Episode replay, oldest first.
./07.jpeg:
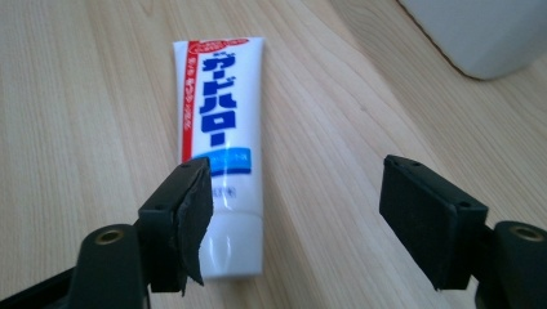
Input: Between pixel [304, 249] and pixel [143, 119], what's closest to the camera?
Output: Pixel [304, 249] is the nearer one.
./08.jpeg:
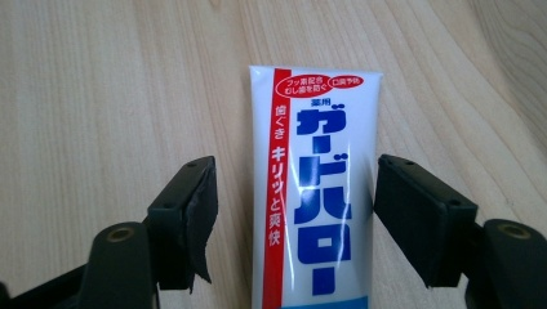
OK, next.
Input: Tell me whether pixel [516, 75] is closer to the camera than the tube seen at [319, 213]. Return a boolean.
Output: false
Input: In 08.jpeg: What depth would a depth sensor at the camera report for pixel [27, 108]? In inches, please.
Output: It's about 5.2 in away.
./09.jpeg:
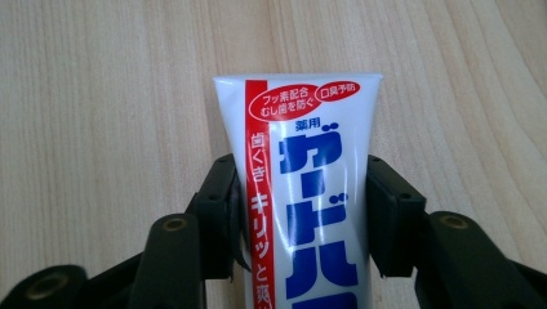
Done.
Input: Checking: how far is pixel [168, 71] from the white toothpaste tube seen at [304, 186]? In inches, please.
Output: Approximately 3.1 in.
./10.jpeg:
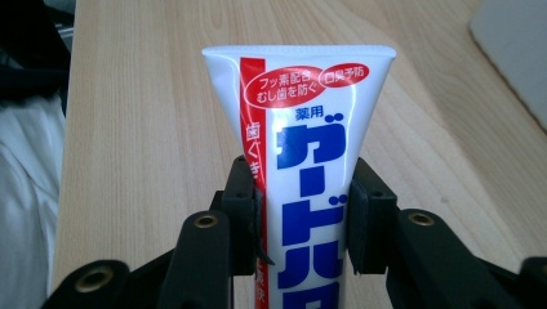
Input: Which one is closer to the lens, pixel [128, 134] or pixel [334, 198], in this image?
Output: The nearer one is pixel [334, 198].
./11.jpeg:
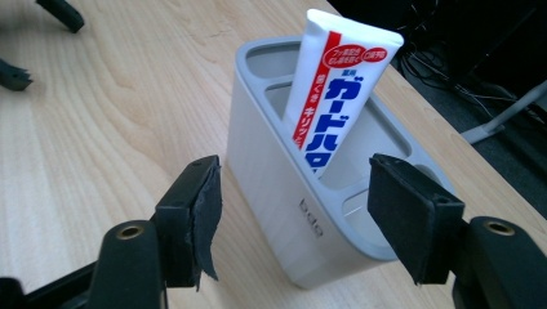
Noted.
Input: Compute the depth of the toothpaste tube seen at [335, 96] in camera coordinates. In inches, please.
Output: Roughly 6.2 in.
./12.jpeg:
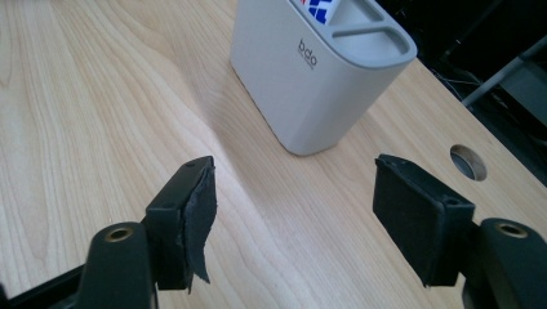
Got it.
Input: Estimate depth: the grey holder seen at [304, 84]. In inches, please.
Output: 7.9 in.
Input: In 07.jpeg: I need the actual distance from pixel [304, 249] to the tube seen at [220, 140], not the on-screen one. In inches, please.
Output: Straight line: 2.9 in.
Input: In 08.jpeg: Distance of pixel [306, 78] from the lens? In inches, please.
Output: Pixel [306, 78] sits about 4.8 in away.
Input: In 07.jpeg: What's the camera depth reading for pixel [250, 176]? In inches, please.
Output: I'd say 5.6 in.
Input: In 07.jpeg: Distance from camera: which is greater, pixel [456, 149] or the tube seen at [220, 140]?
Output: That's pixel [456, 149].
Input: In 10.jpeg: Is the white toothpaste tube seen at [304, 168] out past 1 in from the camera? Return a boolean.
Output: true
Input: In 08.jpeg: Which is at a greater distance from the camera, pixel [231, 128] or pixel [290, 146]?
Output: Farther: pixel [231, 128]
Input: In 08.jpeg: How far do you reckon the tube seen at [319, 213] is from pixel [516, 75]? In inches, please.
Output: It's about 5.2 in.
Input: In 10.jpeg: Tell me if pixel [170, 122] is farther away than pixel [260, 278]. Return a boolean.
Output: true
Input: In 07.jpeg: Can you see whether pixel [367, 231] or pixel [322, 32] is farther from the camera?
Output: That's pixel [322, 32].
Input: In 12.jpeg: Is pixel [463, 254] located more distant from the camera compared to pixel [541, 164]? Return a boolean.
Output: false
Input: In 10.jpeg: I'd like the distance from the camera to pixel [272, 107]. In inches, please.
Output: That's 2.9 in.
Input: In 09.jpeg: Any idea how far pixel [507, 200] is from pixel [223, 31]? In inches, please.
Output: approx 5.4 in
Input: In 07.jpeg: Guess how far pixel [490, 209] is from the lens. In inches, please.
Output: Depth: 6.4 in.
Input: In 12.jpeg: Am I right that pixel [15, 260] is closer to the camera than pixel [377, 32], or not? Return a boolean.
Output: true
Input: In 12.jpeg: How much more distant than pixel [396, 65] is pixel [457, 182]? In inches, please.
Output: About 5.0 in further away.
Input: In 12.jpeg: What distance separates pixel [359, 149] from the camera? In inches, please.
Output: Roughly 11.3 in.
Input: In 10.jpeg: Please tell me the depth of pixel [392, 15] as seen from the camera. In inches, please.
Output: Roughly 8.9 in.
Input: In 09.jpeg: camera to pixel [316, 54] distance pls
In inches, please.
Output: 4.7 in.
